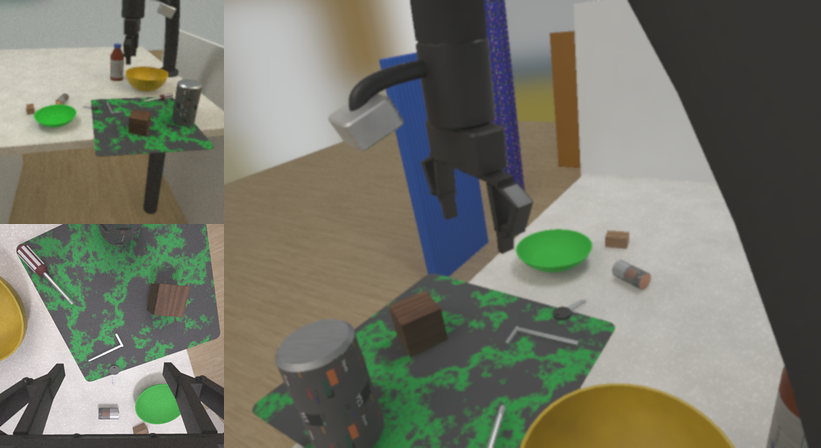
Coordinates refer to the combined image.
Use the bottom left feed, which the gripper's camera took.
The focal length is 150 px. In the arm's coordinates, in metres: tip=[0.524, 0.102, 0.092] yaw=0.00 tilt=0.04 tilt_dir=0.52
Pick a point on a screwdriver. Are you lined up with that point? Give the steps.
Screwdriver: pixel (38, 266)
Where the gripper would land: (110, 323)
Error right in the picture ≈ -0.116 m
Error up in the picture ≈ 0.103 m
Picture right, in the arm's axes = (cos(yaw), sin(yaw)) = (cos(0.00), sin(0.00)) = (1.000, 0.000)
Picture up, in the arm's axes = (-sin(yaw), cos(yaw)) = (0.000, 1.000)
Move = error right × picture right + error up × picture up = -0.116 × (1.000, 0.000) + 0.103 × (0.000, 1.000) = (-0.116, 0.103) m
New position = tip + move = (0.524, 0.102) + (-0.116, 0.103) = (0.408, 0.205) m
Distance to move = √((-0.116)² + 0.103²) = 0.155 m
Lined up (within 0.02 m)? 0.155 ≥ 0.02, so no
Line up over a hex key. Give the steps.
Hex key: pixel (110, 350)
Where the gripper would land: (110, 323)
Error right in the picture ≈ -0.002 m
Error up in the picture ≈ -0.059 m
Picture right, in the arm's axes = (cos(yaw), sin(yaw)) = (cos(0.00), sin(0.00)) = (1.000, 0.000)
Picture up, in the arm's axes = (-sin(yaw), cos(yaw)) = (0.000, 1.000)
Move = error right × picture right + error up × picture up = -0.002 × (1.000, 0.000) + (-0.059) × (0.000, 1.000) = (-0.002, -0.059) m
New position = tip + move = (0.524, 0.102) + (-0.002, -0.059) = (0.522, 0.043) m
Distance to move = √((-0.002)² + (-0.059)²) = 0.059 m
Lined up before the move (within 0.02 m)? 0.059 ≥ 0.02, so no
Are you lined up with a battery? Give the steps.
Battery: pixel (108, 413)
Where the gripper would land: (110, 323)
Error right in the picture ≈ -0.009 m
Error up in the picture ≈ -0.220 m
Picture right, in the arm's axes = (cos(yaw), sin(yaw)) = (cos(0.00), sin(0.00)) = (1.000, 0.000)
Picture up, in the arm's axes = (-sin(yaw), cos(yaw)) = (0.000, 1.000)
Move = error right × picture right + error up × picture up = -0.009 × (1.000, 0.000) + (-0.220) × (0.000, 1.000) = (-0.009, -0.220) m
New position = tip + move = (0.524, 0.102) + (-0.009, -0.220) = (0.515, -0.118) m
Distance to move = √((-0.009)² + (-0.220)²) = 0.220 m
Lined up (within 0.02 m)? 0.220 ≥ 0.02, so no
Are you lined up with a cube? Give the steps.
Cube: pixel (167, 299)
Where the gripper would land: (110, 323)
Error right in the picture ≈ 0.092 m
Error up in the picture ≈ 0.049 m
Picture right, in the arm's axes = (cos(yaw), sin(yaw)) = (cos(0.00), sin(0.00)) = (1.000, 0.000)
Picture up, in the arm's axes = (-sin(yaw), cos(yaw)) = (0.000, 1.000)
Move = error right × picture right + error up × picture up = 0.092 × (1.000, 0.000) + 0.049 × (0.000, 1.000) = (0.092, 0.049) m
New position = tip + move = (0.524, 0.102) + (0.092, 0.049) = (0.616, 0.151) m
Distance to move = √(0.092² + 0.049²) = 0.104 m
Lined up (within 0.02 m)? 0.104 ≥ 0.02, so no
